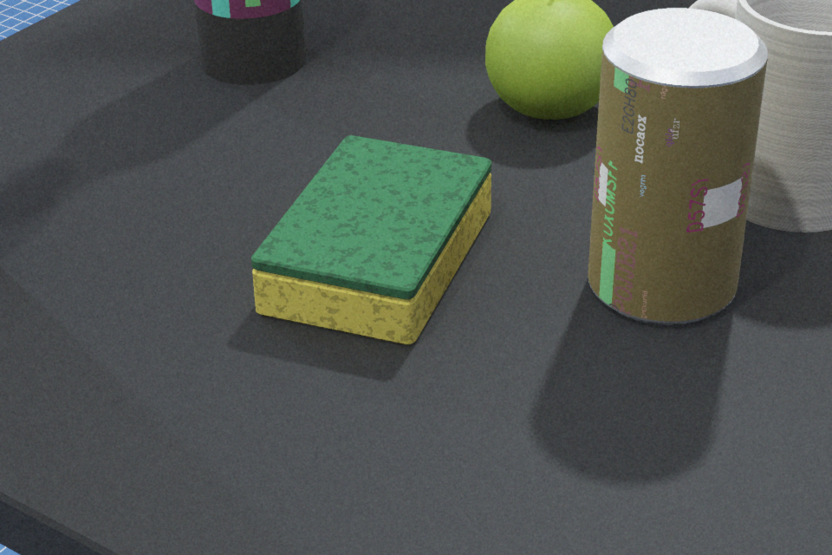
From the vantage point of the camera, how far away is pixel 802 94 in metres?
0.691

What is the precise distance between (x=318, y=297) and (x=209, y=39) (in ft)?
0.812

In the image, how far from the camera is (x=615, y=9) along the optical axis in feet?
3.065

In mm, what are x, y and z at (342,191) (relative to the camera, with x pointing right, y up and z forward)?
(-33, 39, 707)

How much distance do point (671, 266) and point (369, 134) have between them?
220 millimetres

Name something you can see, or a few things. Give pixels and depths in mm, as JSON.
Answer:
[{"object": "can", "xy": [674, 163], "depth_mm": 621}, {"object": "sponge", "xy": [373, 239], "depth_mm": 673}]

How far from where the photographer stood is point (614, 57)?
24.33 inches

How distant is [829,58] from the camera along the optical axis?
0.679 m

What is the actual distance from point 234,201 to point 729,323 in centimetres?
24.7

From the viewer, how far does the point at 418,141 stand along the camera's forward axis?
2.639 feet

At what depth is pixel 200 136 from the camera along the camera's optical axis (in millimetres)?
811

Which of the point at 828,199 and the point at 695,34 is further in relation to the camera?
the point at 828,199

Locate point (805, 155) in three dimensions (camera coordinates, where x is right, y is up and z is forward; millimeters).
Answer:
(178, 56, 707)

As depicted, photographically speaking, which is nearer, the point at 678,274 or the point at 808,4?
the point at 678,274

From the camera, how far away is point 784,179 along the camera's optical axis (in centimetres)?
71.7

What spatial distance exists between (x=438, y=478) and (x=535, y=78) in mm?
267

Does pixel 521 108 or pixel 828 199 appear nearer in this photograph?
pixel 828 199

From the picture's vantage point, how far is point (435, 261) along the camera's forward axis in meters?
0.667
